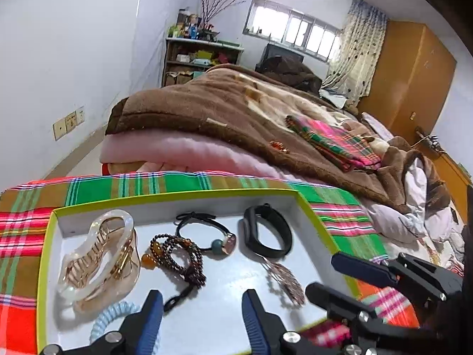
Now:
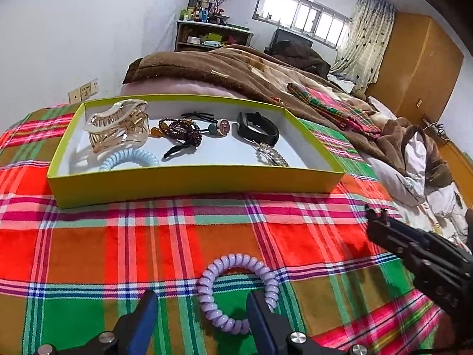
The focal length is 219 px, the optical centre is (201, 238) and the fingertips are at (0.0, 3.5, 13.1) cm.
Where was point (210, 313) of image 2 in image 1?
out of view
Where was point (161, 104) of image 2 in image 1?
[152, 207]
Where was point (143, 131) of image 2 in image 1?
[132, 269]
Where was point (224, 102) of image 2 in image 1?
[227, 194]
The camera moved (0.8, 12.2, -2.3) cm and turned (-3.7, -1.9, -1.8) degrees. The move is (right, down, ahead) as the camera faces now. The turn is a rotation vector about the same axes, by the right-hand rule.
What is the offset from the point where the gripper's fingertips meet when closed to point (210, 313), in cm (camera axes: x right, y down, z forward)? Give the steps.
Match in image 1: out of view, so can't triangulate
Depth by eye ≈ 11.8 cm
Right of the camera ≈ 0.5 cm
Down from the camera ≈ 4.2 cm
Offset = (right, down, depth) - fingertips = (0.5, 4.2, 11.8) - (0.0, 3.5, 13.1) = (0.5, 0.7, -1.3) cm
Would the fingertips close on that exact spot? yes
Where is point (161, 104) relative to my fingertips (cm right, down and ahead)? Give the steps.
Match in image 1: (152, 207)
Lens distortion: too large to triangulate
Depth by eye ≈ 23.3 cm
Right of the camera ≈ -4.9 cm
Down from the camera ≈ -16.7 cm
Offset = (right, down, depth) - fingertips = (-4.9, -16.7, 23.3) - (0.0, 3.5, 13.1) = (-4.9, -20.2, 10.2) cm
Would the fingertips close on that exact spot? no
